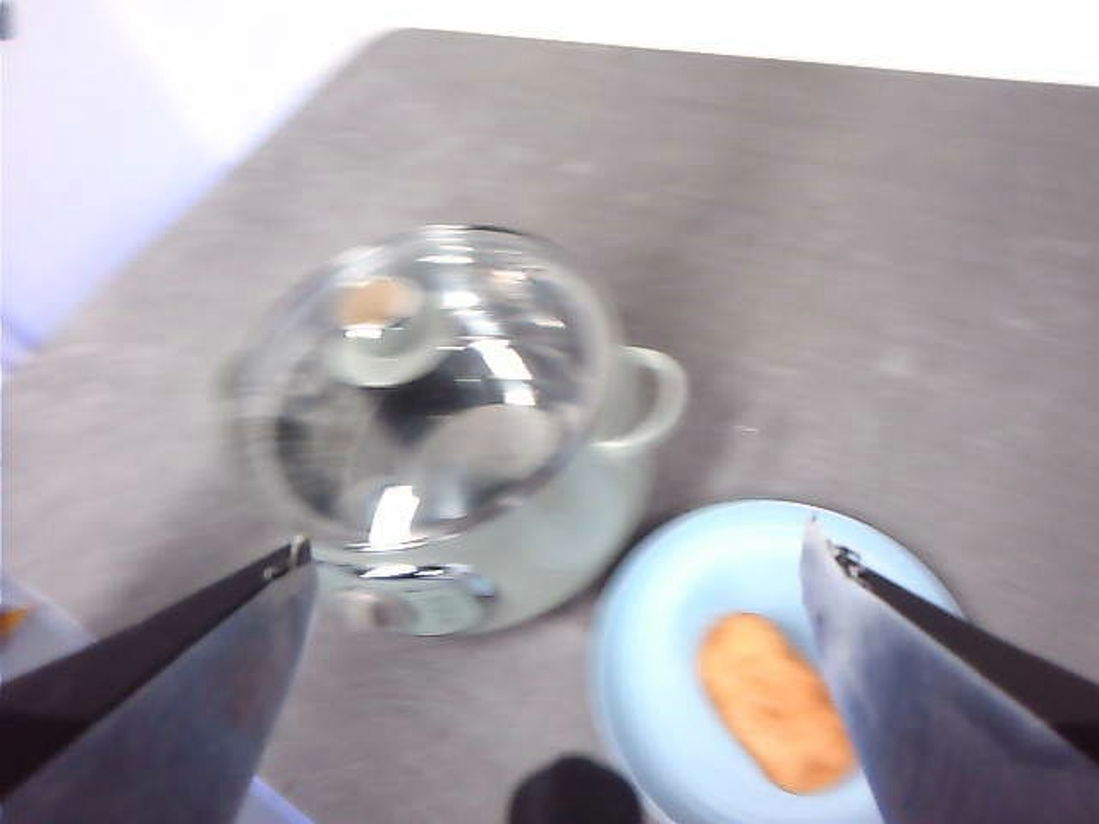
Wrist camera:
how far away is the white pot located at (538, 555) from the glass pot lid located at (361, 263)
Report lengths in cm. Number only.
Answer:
22.9
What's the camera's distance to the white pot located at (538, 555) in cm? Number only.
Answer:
43.4
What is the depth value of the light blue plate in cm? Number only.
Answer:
43.9
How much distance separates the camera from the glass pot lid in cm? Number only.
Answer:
51.3
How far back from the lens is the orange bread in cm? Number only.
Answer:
38.3
